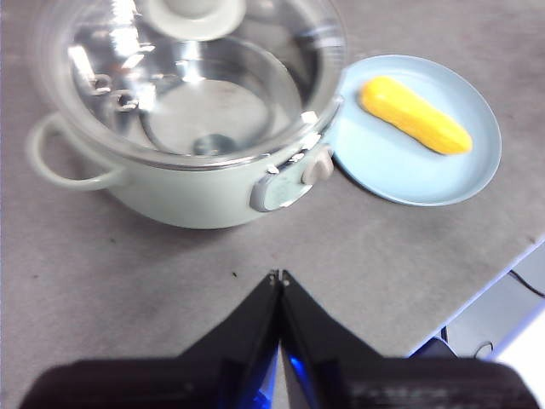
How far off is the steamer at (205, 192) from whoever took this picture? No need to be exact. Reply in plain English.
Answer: Close to 12 inches.
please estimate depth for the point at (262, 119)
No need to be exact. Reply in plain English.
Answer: Estimated at 16 inches.
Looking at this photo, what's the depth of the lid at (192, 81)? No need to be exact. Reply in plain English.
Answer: The camera is 16 inches from the lid at (192, 81).
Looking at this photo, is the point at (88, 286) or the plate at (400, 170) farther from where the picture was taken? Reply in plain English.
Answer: The plate at (400, 170) is the more distant one.
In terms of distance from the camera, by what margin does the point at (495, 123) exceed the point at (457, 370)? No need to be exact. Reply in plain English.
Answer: Something like 15 inches.
